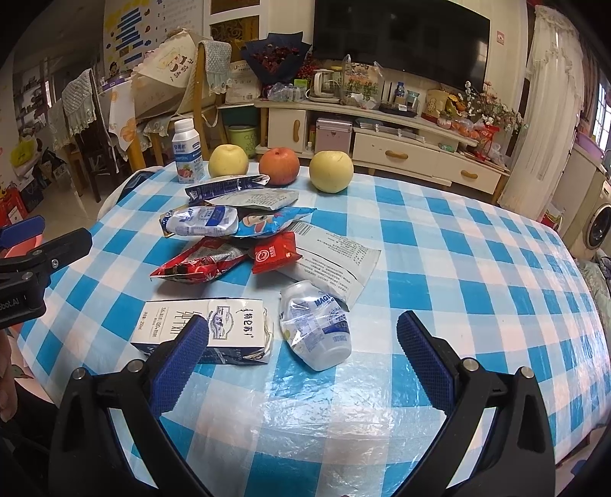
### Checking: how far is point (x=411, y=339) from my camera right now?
That's 3.6 inches.

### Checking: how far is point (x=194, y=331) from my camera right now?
That's 3.7 inches.

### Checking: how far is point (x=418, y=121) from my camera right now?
That's 45.3 inches.

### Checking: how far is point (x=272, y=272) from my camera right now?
That's 10.9 inches.

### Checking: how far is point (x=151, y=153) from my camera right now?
That's 54.6 inches.

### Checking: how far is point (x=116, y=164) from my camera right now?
That's 42.2 inches.

